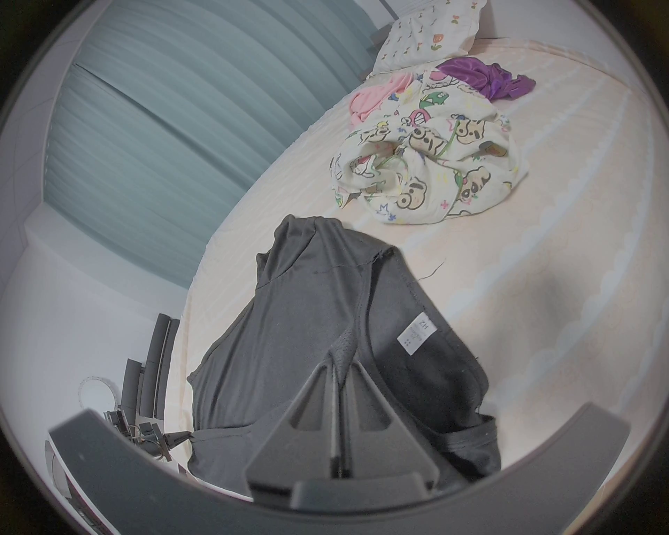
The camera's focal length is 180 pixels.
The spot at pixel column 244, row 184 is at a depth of 134 cm.
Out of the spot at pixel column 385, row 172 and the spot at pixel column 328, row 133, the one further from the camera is the spot at pixel column 328, row 133.
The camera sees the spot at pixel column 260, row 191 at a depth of 78 cm.
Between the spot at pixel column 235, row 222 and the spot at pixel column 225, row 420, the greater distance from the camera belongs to the spot at pixel column 235, row 222.
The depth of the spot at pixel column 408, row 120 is 20 cm.
